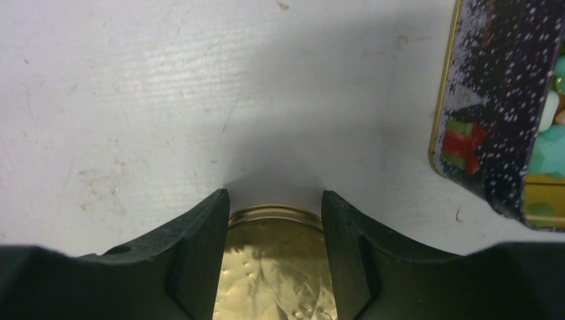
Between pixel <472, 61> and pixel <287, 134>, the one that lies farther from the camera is pixel <287, 134>.
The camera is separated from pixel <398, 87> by 13.5 centimeters.
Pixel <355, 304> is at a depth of 8.5 centimeters.
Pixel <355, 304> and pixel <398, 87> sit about 9.7 centimeters from each other.
